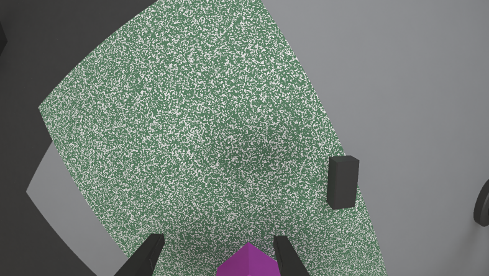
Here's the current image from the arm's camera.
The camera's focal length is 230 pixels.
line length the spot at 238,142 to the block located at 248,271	5 in
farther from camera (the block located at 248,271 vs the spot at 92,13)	The spot at 92,13
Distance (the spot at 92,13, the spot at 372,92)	52 in
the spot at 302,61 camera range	8 in
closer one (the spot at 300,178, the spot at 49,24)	The spot at 300,178
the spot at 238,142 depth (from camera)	9 in
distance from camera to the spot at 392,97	9 in
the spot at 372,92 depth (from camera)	9 in
